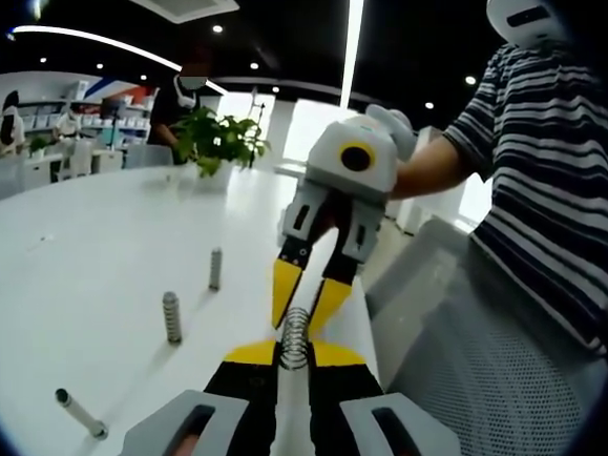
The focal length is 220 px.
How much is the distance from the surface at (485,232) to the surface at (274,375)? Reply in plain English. The surface at (485,232) and the surface at (274,375) sit about 10.5 inches from each other.
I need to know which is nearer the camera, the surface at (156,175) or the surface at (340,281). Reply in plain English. The nearer to the camera, of the surface at (156,175) and the surface at (340,281), is the surface at (340,281).
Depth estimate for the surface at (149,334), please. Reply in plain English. The surface at (149,334) is at a depth of 6.4 inches.
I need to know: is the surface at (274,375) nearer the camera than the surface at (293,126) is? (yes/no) Yes
